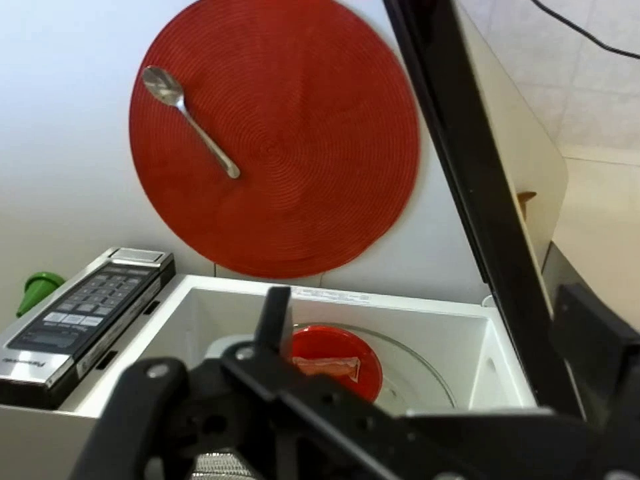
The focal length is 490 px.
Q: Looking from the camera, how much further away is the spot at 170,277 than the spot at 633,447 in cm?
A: 60.3 centimetres
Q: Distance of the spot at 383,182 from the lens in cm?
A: 63.5 centimetres
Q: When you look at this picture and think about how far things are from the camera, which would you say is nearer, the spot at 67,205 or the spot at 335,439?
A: the spot at 335,439
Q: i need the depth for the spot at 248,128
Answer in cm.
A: 62.6 centimetres
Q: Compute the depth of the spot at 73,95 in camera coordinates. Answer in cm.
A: 63.9 centimetres
